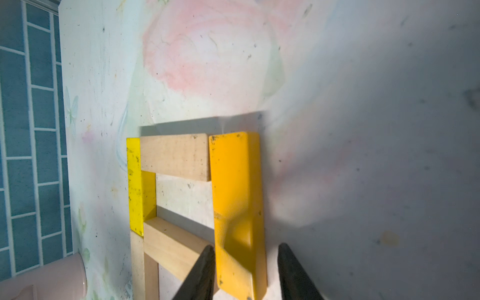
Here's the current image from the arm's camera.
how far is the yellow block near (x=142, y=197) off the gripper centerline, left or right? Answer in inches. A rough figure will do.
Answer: 4 inches left
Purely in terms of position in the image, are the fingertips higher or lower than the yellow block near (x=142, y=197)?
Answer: lower
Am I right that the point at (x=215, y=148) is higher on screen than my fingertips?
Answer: yes
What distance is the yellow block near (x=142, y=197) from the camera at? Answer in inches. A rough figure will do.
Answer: 7 inches
